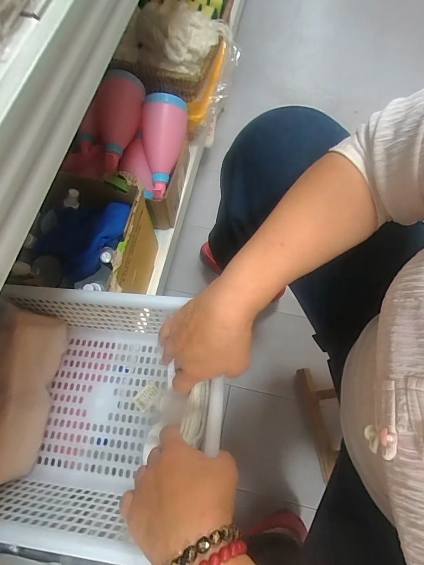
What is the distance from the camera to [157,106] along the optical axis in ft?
1.82

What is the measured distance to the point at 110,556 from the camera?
282 millimetres

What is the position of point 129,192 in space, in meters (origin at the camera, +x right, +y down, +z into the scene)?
(-0.138, -0.150, 0.513)

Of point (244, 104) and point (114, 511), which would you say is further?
point (244, 104)

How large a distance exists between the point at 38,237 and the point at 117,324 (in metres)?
0.21

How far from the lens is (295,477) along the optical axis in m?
0.66

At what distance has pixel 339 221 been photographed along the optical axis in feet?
0.93

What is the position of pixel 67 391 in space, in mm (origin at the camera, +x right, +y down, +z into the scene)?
(-202, 151, 429)

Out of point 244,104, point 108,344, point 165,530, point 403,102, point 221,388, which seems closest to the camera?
point 165,530

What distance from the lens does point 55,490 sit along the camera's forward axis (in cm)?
36.8

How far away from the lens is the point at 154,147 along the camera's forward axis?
0.60 meters

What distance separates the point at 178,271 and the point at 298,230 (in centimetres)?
61.8

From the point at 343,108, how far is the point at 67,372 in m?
1.12

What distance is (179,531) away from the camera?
224 millimetres

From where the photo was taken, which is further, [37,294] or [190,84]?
[190,84]

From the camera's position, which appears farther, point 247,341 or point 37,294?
point 37,294

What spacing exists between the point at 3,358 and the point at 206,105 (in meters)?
0.61

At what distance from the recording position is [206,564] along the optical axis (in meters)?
0.20

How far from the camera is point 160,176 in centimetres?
58.1

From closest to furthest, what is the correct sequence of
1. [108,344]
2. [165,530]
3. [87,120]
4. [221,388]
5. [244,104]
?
[165,530] < [221,388] < [108,344] < [87,120] < [244,104]

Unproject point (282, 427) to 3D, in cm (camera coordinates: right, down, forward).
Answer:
(16.0, 32.9, 69.7)

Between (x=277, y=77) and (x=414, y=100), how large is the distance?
3.851 ft

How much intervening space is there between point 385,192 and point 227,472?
0.935ft
